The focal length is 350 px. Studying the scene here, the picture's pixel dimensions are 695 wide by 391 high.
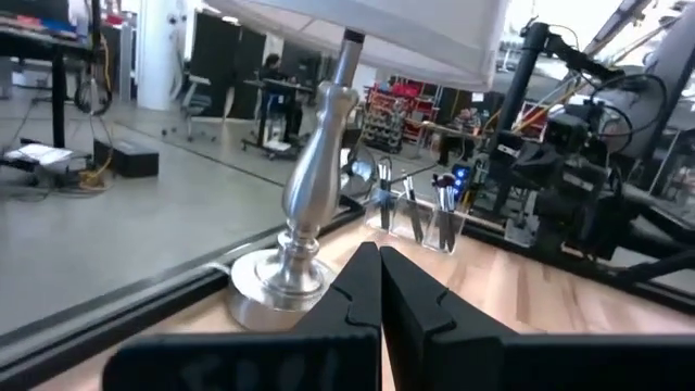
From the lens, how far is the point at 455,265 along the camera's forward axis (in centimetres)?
51.6

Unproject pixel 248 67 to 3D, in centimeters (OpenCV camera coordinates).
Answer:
(-121.7, -155.1, 415.5)

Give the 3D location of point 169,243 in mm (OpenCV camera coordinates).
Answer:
(-940, 235, 1818)

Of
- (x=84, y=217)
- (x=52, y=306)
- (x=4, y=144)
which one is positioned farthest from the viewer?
(x=4, y=144)

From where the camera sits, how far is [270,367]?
0.036 m

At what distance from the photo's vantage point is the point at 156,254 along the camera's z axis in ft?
5.632

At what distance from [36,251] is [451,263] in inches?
72.57

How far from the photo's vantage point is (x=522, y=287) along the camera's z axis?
0.503m

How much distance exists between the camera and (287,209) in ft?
1.141

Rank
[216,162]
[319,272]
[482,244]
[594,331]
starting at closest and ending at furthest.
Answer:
[319,272], [594,331], [482,244], [216,162]

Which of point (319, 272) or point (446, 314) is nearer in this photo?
point (446, 314)

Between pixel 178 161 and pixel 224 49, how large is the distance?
5.655 ft

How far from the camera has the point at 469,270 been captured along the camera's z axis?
0.512m

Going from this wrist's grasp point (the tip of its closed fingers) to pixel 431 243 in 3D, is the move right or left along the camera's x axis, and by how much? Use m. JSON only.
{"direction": "right", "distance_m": 0.119}

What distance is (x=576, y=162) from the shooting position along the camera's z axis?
55.0 cm

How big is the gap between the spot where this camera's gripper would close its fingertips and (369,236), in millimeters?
434

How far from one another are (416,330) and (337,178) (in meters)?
0.285

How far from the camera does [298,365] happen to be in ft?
0.119

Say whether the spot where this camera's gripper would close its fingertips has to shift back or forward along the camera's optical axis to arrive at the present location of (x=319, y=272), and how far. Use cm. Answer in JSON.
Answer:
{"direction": "forward", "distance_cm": 25.3}

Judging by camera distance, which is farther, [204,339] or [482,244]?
[482,244]

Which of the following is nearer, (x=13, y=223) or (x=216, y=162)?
(x=13, y=223)

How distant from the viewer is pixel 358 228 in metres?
0.556

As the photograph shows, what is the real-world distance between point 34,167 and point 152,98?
2215mm

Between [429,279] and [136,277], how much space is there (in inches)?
69.60

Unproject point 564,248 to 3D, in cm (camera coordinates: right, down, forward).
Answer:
(37.2, 8.6, 60.8)

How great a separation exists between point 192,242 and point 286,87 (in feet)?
8.726

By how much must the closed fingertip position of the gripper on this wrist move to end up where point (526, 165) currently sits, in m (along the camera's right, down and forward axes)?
(0.281, -0.074, 0.471)
